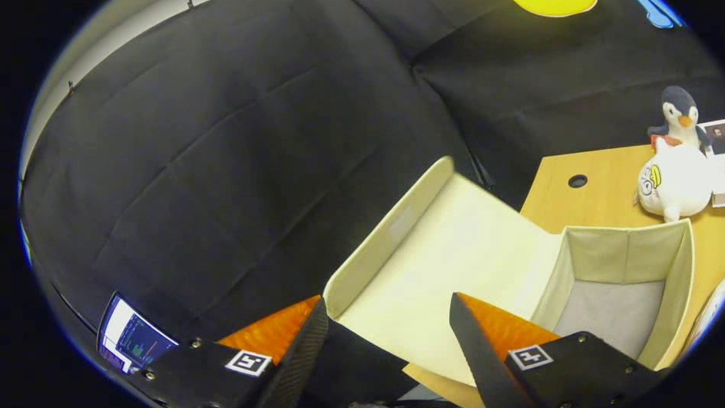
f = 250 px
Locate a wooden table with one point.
<603, 202>
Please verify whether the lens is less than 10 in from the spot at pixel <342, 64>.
Nope
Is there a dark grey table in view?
Nope
